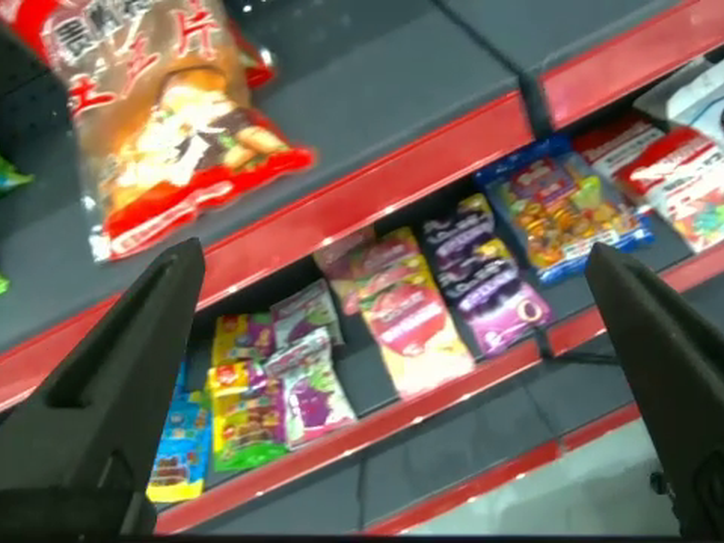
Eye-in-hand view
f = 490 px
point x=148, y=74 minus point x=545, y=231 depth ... -353 millimetres
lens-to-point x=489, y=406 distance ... 1027 millimetres
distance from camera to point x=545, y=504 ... 1008 millimetres
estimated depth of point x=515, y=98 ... 350 millimetres
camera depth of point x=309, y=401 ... 699 millimetres
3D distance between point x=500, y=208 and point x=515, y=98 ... 424 millimetres
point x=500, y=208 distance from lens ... 760 millimetres
